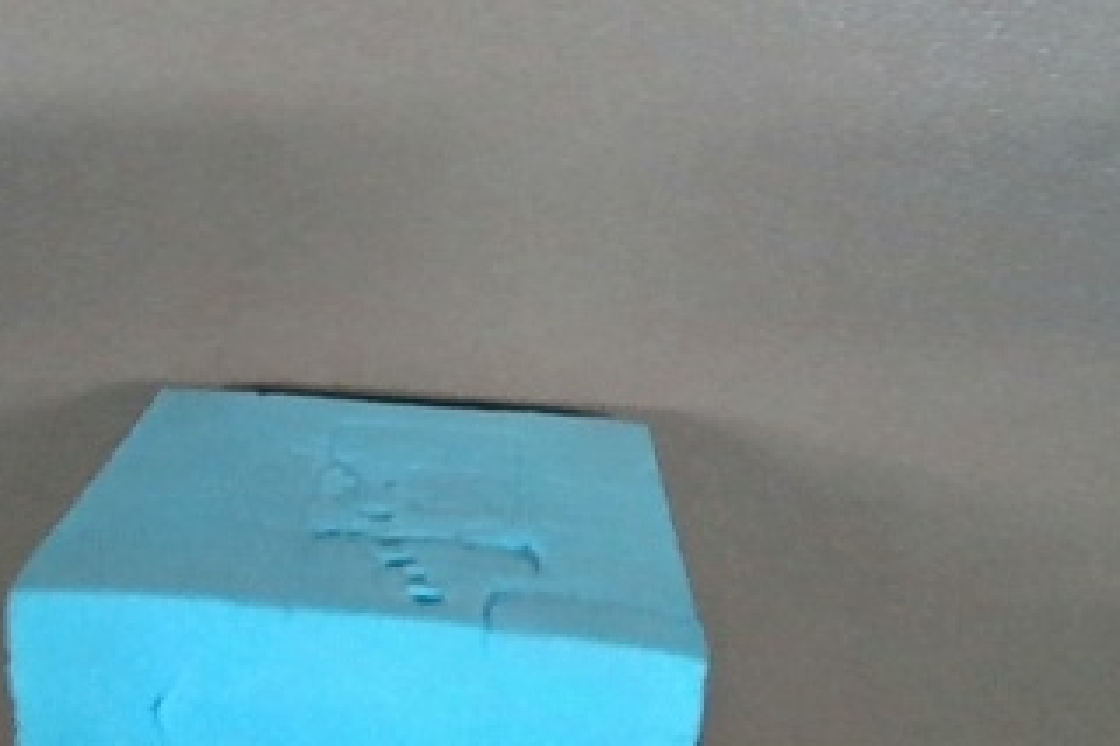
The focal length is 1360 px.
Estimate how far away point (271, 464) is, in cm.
14.8
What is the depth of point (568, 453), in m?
0.161
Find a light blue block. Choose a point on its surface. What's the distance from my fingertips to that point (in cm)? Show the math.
Where the fingertips would meet: pixel (370, 712), depth ≈ 16.4 cm
Light blue block: pixel (362, 660), depth ≈ 11.5 cm
Ahead = object depth - fingertip depth = 11.5 - 16.4 = -4.9 cm
Right of the fingertips ≈ 0.2 cm
Down from the fingertips ≈ -2.2 cm
Straight-line distance = √(ahead² + right² + down²) = √((-4.9)² + 0.2² + (-2.2)²) = 5.4 cm
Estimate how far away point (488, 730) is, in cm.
11.7
